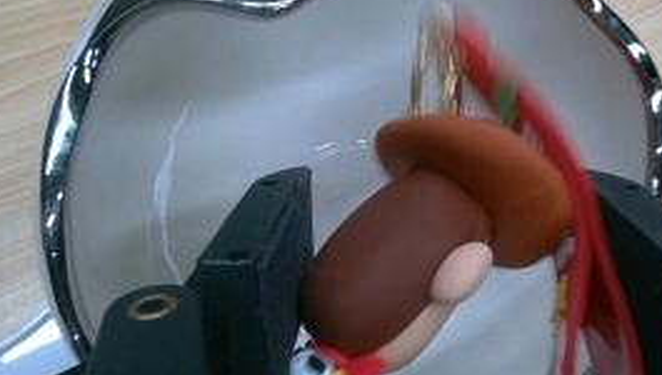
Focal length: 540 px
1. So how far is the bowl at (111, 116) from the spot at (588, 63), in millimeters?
It comes to 107 mm.
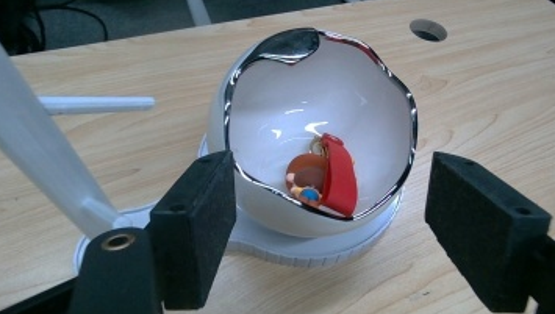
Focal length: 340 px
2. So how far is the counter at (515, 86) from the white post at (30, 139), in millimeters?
It comes to 442 mm.
